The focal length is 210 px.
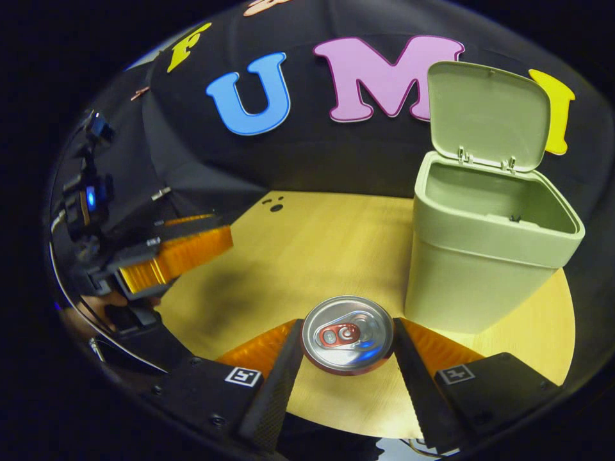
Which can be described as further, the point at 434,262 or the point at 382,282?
the point at 382,282

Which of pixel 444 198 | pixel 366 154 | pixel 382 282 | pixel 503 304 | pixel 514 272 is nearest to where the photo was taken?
pixel 514 272

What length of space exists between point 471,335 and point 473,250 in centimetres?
23.3

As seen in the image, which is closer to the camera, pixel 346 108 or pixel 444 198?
pixel 444 198

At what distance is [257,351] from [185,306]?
0.525 meters

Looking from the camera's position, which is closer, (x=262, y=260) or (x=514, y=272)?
(x=514, y=272)

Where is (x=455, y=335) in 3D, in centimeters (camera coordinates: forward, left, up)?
(23.5, -23.8, -20.4)

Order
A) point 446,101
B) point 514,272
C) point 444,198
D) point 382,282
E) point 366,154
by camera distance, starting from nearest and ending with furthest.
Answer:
1. point 514,272
2. point 446,101
3. point 444,198
4. point 382,282
5. point 366,154

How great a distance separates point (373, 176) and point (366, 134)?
0.167 m

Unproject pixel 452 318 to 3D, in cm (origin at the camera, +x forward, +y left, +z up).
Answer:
(21.5, -20.2, -14.6)

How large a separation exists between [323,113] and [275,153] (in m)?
0.249

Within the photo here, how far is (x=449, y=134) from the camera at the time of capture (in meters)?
0.220

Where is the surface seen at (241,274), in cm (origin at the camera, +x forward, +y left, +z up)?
(52.2, 18.2, -12.9)

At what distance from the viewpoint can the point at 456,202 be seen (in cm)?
30.0

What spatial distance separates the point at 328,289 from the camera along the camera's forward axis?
1.361ft

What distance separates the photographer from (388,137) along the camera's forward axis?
0.450 meters

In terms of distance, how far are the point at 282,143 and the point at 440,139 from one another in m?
0.491

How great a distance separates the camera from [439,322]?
9.36 inches

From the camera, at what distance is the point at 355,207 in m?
0.647

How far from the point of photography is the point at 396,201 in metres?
0.621

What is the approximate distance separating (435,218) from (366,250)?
340 mm

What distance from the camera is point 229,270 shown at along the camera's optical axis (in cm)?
54.9

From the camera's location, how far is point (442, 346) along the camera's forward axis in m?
0.077
